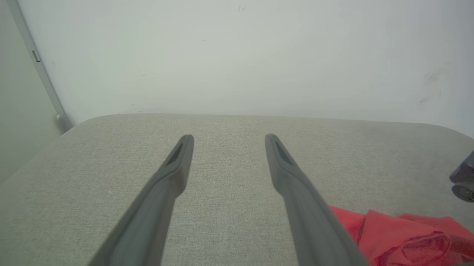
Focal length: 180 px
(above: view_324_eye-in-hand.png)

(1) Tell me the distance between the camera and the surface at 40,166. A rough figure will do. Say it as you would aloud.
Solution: Thirty centimetres.
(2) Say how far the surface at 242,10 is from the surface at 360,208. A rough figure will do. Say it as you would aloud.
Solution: Fifty-five centimetres.
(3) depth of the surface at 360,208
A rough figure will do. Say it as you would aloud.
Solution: Twenty-five centimetres.
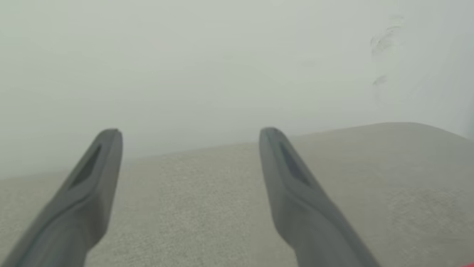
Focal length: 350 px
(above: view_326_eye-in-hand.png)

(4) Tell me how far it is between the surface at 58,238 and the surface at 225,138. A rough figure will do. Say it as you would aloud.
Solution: Sixty-five centimetres.
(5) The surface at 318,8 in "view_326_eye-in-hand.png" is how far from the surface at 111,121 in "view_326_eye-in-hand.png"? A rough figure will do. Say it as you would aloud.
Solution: Forty-five centimetres.
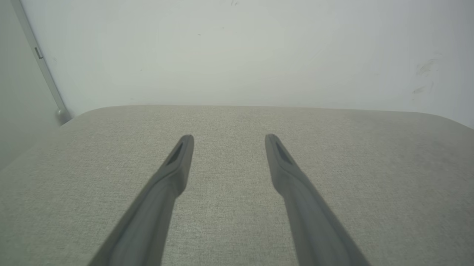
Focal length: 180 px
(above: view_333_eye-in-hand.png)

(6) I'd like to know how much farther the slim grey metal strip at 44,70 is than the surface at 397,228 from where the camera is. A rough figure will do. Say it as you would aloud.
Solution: Forty-one centimetres.
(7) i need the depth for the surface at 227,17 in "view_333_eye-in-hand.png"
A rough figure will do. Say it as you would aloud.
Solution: Fifty-six centimetres.
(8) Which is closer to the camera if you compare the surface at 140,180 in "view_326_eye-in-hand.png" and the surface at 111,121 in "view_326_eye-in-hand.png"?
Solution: The surface at 140,180 in "view_326_eye-in-hand.png".
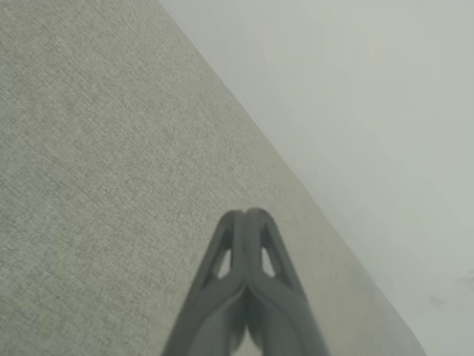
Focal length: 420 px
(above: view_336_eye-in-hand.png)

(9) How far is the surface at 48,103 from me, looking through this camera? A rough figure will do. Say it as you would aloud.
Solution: Twenty-two centimetres.
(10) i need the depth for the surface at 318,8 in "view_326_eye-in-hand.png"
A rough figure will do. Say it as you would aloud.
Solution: Sixty-nine centimetres.
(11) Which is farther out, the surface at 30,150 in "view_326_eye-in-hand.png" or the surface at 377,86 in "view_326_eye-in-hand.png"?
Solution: The surface at 377,86 in "view_326_eye-in-hand.png".
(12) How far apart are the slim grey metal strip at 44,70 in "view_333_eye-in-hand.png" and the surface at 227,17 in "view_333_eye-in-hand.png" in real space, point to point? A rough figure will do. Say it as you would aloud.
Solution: Sixty-eight centimetres.
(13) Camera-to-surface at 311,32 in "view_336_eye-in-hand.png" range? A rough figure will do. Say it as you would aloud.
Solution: Sixty centimetres.
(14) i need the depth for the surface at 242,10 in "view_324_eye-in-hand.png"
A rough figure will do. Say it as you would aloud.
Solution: Fifty-two centimetres.
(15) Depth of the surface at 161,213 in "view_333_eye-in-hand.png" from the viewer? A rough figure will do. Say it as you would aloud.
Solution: Six centimetres.
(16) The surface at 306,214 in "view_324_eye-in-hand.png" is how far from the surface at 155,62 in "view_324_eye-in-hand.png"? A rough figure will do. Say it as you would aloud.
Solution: Sixty-six centimetres.
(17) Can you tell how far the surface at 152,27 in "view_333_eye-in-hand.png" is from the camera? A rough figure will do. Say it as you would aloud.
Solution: Fifty-seven centimetres.
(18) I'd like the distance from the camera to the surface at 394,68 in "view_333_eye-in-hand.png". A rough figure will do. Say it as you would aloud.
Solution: Sixty-five centimetres.
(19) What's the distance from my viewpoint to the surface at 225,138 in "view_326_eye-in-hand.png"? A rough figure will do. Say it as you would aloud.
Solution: Seventy-two centimetres.
